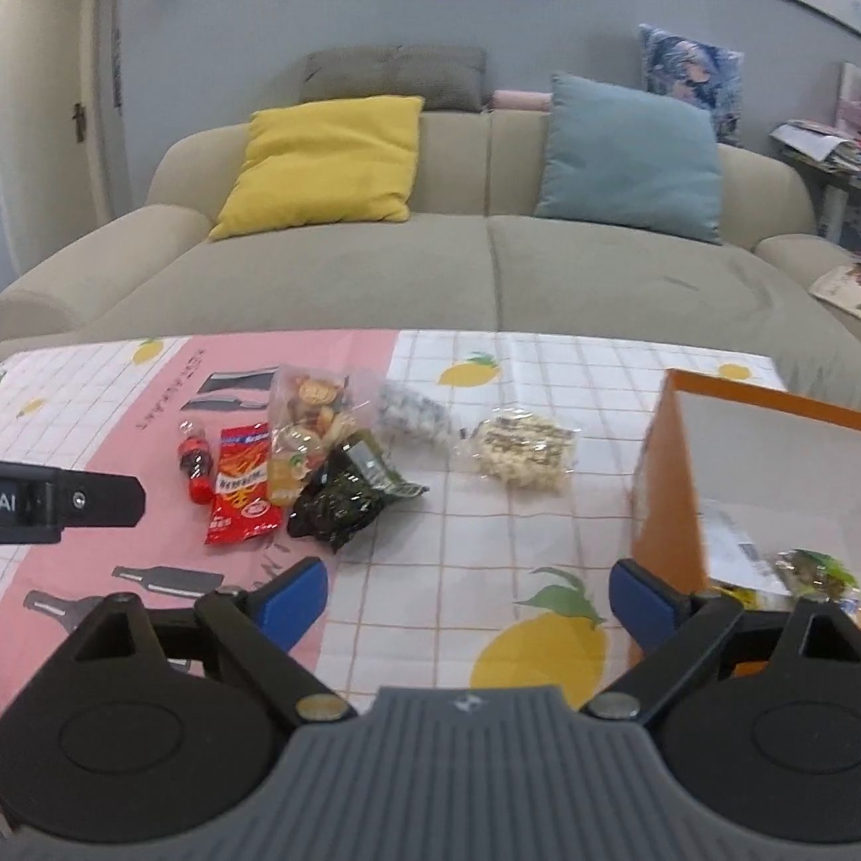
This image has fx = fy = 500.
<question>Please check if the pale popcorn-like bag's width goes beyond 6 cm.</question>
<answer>Yes.</answer>
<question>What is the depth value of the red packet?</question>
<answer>36 cm.</answer>
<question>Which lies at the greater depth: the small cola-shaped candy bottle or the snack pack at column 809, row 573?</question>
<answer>The small cola-shaped candy bottle.</answer>
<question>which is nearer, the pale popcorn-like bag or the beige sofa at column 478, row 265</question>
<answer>The pale popcorn-like bag.</answer>
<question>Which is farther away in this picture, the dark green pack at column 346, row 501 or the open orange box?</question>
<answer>The dark green pack.</answer>
